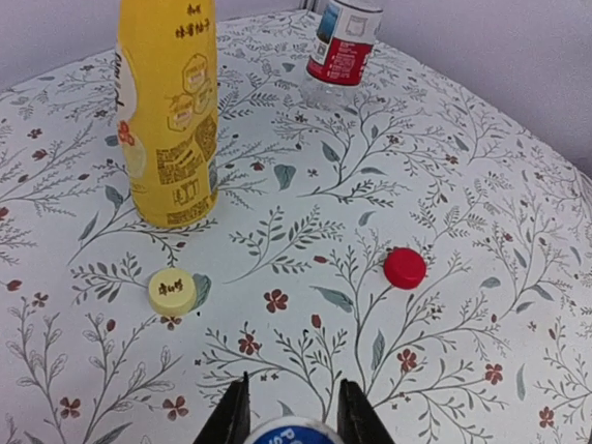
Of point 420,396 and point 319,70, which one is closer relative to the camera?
point 420,396

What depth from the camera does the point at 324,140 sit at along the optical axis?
1.152 feet

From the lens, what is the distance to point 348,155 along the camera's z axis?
34.2cm

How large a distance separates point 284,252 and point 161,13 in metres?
0.174

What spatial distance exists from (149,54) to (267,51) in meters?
0.370

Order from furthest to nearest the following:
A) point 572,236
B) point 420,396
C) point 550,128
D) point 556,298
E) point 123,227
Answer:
point 550,128 → point 572,236 → point 556,298 → point 123,227 → point 420,396

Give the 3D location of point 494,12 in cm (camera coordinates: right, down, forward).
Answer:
(35.9, -37.5, 49.1)

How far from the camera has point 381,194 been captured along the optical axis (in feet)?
1.032

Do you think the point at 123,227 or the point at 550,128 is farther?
the point at 550,128

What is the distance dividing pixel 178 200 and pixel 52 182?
133 millimetres

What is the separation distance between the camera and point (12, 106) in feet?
1.000

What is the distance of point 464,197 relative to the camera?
339mm

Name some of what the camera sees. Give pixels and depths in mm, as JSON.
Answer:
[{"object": "yellow cap", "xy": [173, 292], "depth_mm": 202}, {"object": "red cap", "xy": [405, 267], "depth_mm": 248}, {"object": "yellow bottle", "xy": [167, 98], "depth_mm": 166}, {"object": "red label", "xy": [343, 46], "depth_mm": 326}]

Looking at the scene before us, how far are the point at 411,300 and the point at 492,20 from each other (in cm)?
56.5

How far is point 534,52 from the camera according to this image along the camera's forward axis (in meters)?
0.480

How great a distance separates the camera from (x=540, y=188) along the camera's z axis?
0.392 m

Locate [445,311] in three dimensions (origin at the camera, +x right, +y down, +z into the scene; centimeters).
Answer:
(11.2, 6.7, 24.4)

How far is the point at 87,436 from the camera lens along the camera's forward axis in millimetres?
144
